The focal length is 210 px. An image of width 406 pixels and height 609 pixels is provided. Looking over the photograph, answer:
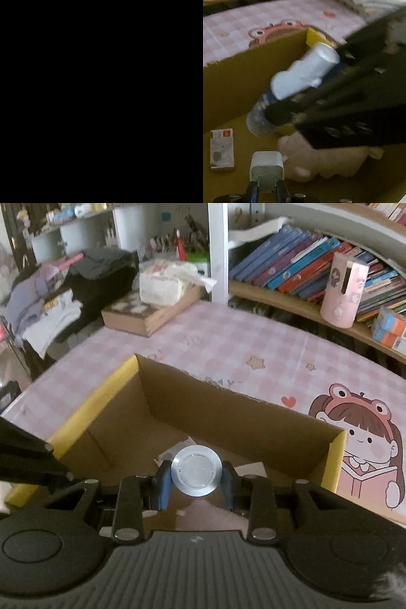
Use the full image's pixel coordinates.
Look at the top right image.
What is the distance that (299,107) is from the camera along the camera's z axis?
0.123 meters

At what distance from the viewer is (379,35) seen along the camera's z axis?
13.2 cm

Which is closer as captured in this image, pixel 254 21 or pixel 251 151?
pixel 251 151

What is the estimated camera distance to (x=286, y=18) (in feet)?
1.749

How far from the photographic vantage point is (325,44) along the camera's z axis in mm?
138

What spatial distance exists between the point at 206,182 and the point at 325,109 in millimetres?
213

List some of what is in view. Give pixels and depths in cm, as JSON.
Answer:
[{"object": "small carton", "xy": [221, 150], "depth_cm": 24.7}, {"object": "white charger plug", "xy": [267, 166], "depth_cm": 13.1}, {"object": "pink plush toy", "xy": [325, 160], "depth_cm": 21.6}]

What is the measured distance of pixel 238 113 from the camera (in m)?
0.295

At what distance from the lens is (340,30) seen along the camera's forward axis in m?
0.529

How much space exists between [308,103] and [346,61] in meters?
0.058

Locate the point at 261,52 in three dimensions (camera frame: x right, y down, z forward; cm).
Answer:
(-5.0, -6.0, 24.7)

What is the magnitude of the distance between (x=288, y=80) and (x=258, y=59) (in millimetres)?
114

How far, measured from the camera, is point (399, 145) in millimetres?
215

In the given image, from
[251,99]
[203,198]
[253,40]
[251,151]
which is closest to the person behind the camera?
[203,198]

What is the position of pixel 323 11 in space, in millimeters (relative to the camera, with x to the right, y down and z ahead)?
(66, -275, 600)

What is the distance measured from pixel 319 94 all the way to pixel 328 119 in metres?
0.025

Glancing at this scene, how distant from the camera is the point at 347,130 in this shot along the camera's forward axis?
8.3cm

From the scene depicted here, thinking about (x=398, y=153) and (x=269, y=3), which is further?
(x=269, y=3)
